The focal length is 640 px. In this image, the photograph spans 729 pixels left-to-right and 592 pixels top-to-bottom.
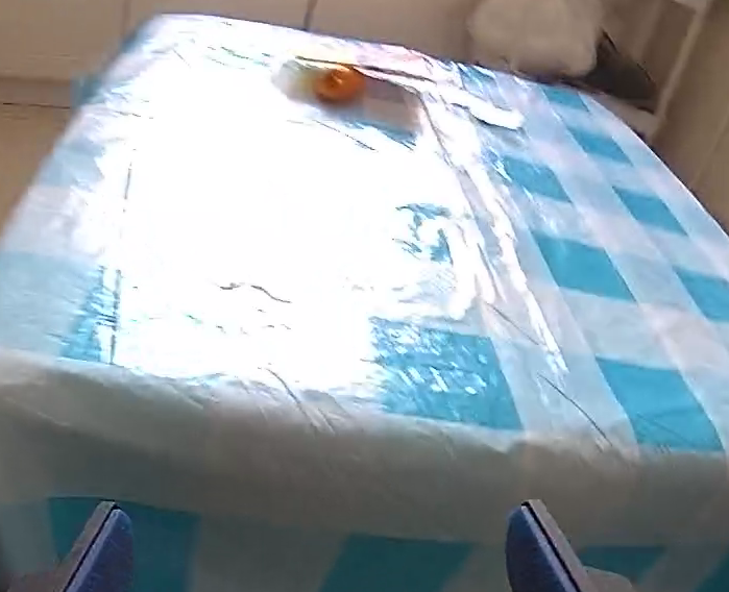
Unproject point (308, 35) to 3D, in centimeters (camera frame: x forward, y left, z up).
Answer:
(58.0, 5.0, 25.0)

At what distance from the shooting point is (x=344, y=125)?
432 millimetres

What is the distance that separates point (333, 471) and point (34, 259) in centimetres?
14.4

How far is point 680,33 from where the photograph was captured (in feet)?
3.656

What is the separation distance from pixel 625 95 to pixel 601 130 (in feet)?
2.081

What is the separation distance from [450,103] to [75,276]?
38.0cm

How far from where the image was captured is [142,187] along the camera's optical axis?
0.299 metres

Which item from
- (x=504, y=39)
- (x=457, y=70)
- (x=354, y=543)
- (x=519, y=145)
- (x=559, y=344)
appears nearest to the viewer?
(x=354, y=543)

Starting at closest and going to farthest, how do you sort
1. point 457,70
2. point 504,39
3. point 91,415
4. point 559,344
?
point 91,415, point 559,344, point 457,70, point 504,39

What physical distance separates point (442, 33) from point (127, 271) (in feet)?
3.786

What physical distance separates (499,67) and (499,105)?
2.005 feet

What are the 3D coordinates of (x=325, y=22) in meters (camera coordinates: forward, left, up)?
(1.215, 0.070, 0.554)

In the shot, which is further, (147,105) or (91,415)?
(147,105)

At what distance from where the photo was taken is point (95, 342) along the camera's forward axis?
0.206 m

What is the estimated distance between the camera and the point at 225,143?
360 mm

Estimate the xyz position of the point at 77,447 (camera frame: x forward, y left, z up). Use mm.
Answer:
(189, 93, -48)

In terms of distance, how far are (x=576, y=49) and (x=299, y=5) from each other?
541 millimetres

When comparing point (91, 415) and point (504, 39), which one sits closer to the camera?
point (91, 415)

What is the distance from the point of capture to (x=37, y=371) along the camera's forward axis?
0.187 metres

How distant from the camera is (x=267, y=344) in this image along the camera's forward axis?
232 millimetres

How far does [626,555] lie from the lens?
267 millimetres

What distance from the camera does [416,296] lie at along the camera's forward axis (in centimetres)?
28.7

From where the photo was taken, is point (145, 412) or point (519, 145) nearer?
point (145, 412)
